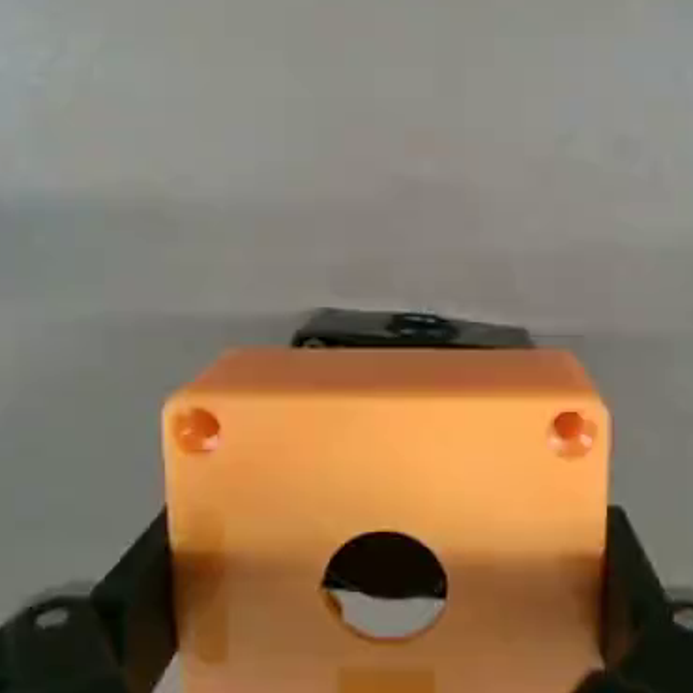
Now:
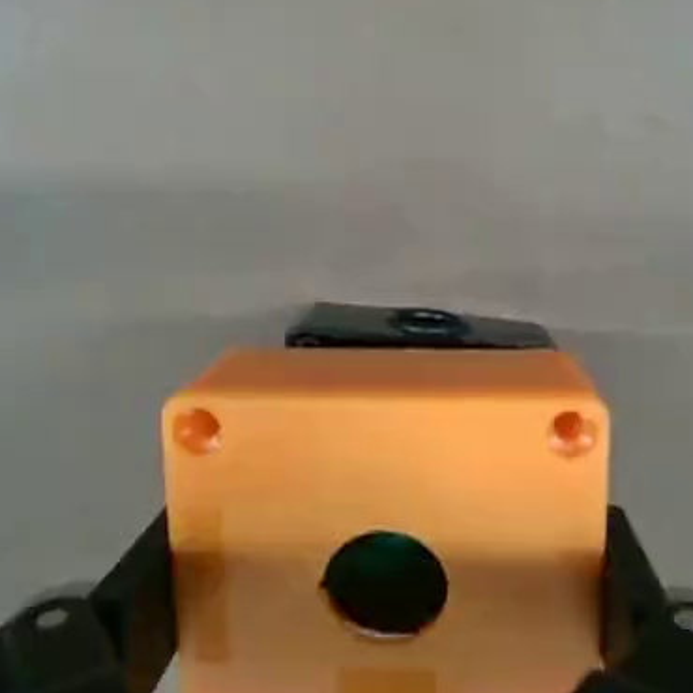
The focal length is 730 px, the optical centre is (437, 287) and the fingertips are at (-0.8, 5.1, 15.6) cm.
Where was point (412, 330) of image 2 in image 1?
[408, 333]
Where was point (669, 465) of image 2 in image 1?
[651, 461]
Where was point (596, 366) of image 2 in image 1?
[593, 366]
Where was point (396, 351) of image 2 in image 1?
[398, 350]
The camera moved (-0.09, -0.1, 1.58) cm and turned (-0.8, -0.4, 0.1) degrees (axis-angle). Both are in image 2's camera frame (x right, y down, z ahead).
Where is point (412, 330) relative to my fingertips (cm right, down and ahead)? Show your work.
Match in image 1: (408, 333)
Lens distortion: small
Corrected for the turn = (408, 333) rotated by (0.8, 0.4, -0.1) degrees = (413, 323)
Shift in y = 323 − 330 = -7 px, too small to triangulate
Depth ≈ 19.6 cm
Right of the camera = (x − centre x) × depth / focal length = (412 − 437) × 19.6 / 730 = -0.7 cm
Down from the camera = (y − centre y) × depth / focal length = (330 − 287) × 19.6 / 730 = 1.2 cm
From the fingertips = (right, down, depth) − fingertips = (-0.7, 1.2, 19.6) − (-0.8, 5.1, 15.6) = (0.1, -3.9, 4.0) cm
Between the fingers? no
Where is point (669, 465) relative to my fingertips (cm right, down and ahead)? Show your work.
Match in image 1: (651, 461)
Lens distortion: small
Corrected for the turn = (651, 461) rotated by (0.8, 0.4, -0.1) degrees = (656, 450)
Shift in y = 450 − 465 = -15 px
Pixels from centre = 450 − 287 = 163 px
Depth = (focal length × move down − pixels from centre × move ahead) / shift = (730 × (-0.1) − 163 × 1.58) / (-15) = (-73 − 257.54) / (-15) = -330.54 / (-15) = 22.0 cm
Right of the camera = (x − centre x) × depth / focal length = (669 − 437) × 22.0 / 730 = 7.0 cm
Down from the camera = (y − centre y) × depth / focal length = (465 − 287) × 22.0 / 730 = 5.4 cm
From the fingertips = (right, down, depth) − fingertips = (7.0, 5.4, 22.0) − (-0.8, 5.1, 15.6) = (7.8, 0.3, 6.4) cm
Between the fingers? no
